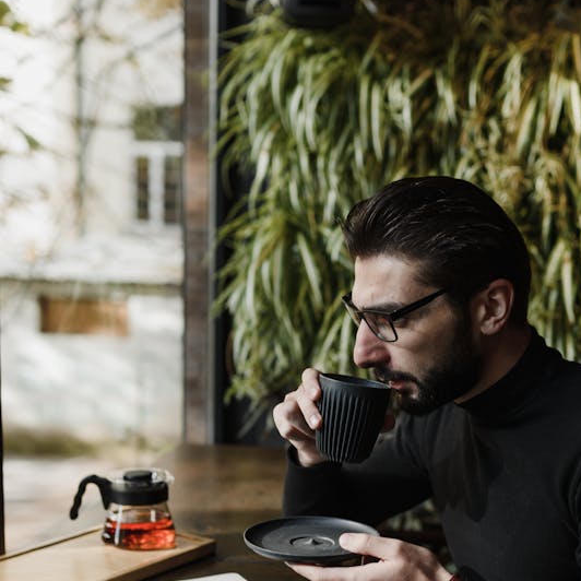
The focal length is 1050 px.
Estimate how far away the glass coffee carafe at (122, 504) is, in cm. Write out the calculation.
Edges: (69, 515), (172, 516)
True span ~ 17.0 cm
Apparent span = sqrt((172 - 69)**2 + (516 - 515)**2) = 103 px
Distance = focal length * true span / apparent span = 1050 * 17.0 / 103 = 173.3 cm
